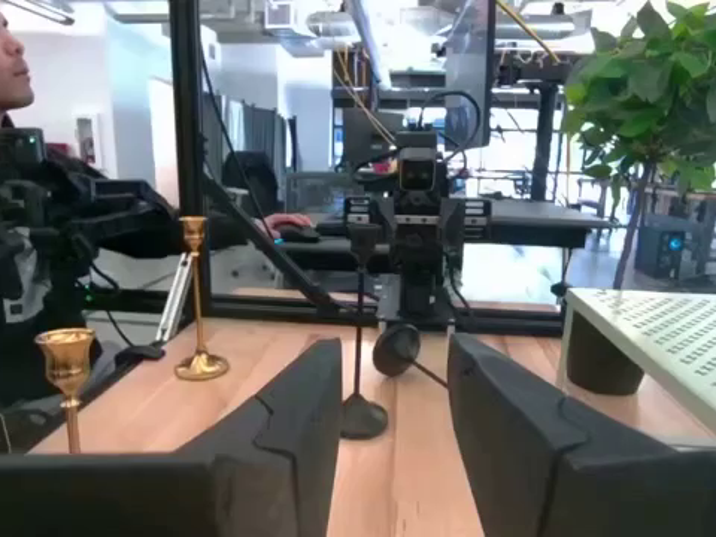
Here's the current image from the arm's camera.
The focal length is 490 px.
Of the spot at (603, 369) and the spot at (645, 63), which one is farther from the camera?
The spot at (603, 369)
Q: distance between the spot at (212, 376) and the spot at (603, 369)?
46.6 cm
Who's closer to the camera, the spot at (200, 415) or the spot at (72, 130)?
The spot at (200, 415)
Based on this photo, what's the distance between the spot at (200, 415) and the spot at (640, 23)?
59.3 cm
What distance is the spot at (212, 376) from the camera at?
59.0 cm
camera to the spot at (481, 133) distance pls
102.0 cm
